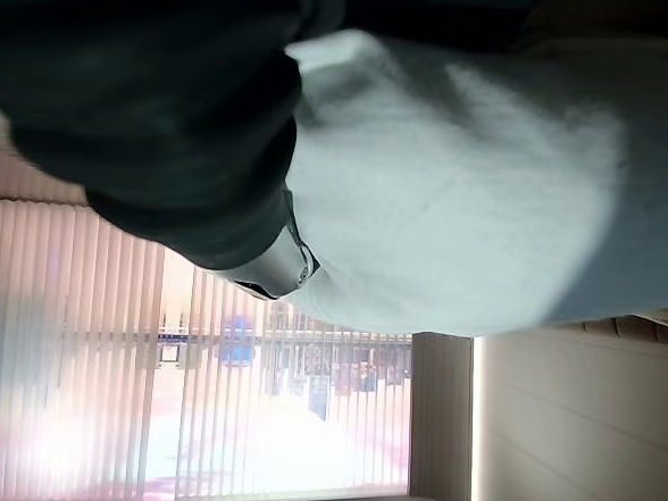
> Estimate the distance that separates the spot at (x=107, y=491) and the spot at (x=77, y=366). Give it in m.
0.56 m.
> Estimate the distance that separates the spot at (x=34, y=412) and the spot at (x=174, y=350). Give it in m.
0.60 m.
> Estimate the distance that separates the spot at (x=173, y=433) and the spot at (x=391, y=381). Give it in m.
1.06 m.
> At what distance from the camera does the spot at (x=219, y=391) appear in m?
1.61 m.
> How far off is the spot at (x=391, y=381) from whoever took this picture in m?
1.80 m.
